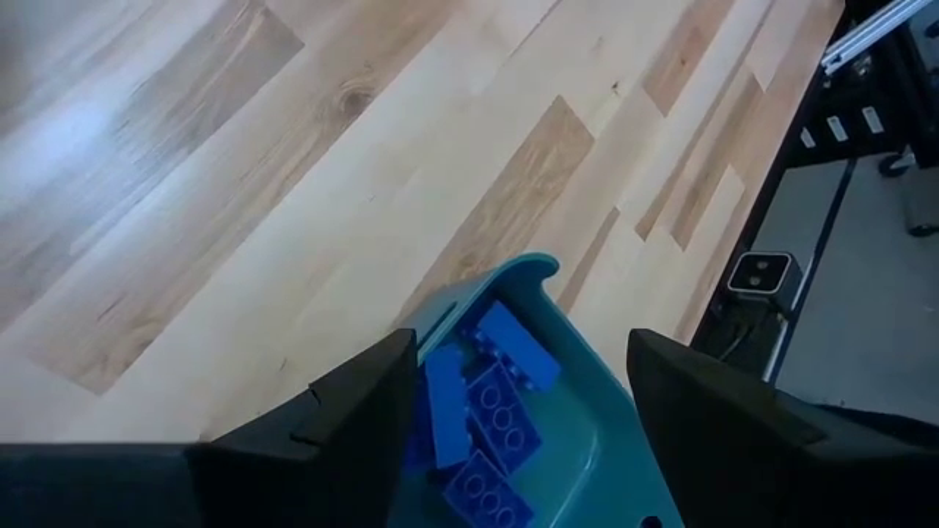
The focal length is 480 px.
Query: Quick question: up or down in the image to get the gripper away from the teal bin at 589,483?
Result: up
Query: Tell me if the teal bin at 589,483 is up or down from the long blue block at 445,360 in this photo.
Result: down
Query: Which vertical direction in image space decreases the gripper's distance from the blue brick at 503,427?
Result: down
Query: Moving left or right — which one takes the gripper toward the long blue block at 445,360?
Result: left
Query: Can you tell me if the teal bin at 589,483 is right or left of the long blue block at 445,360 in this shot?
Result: right
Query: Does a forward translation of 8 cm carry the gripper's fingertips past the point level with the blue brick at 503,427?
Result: No
